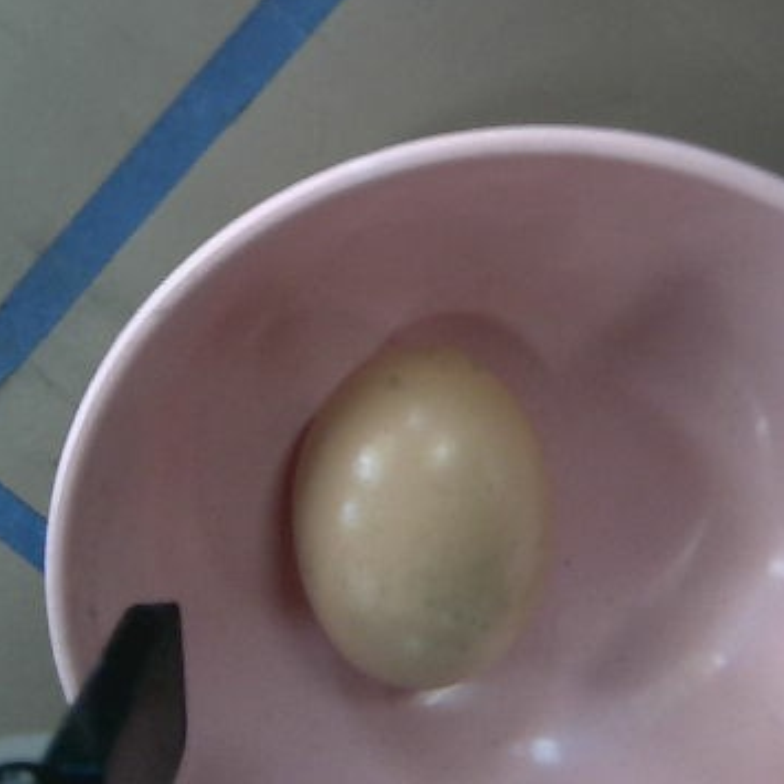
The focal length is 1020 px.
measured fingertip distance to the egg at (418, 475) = 25 millimeters
